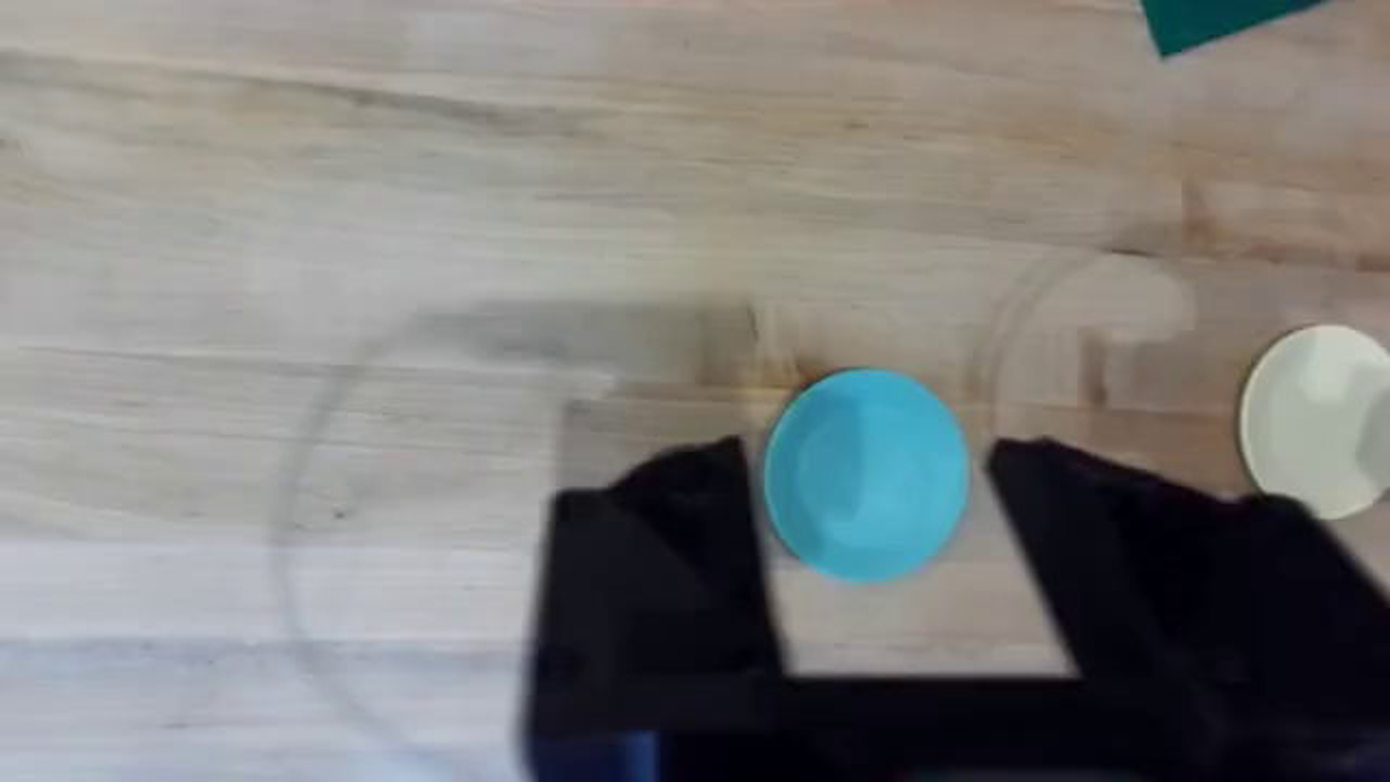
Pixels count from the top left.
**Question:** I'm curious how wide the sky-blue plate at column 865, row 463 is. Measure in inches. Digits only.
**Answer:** 4.4

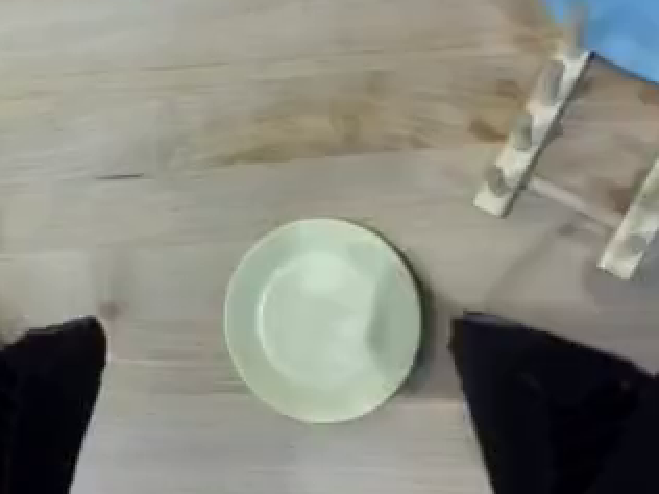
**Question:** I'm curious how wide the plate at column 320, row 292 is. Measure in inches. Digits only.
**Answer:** 4.4

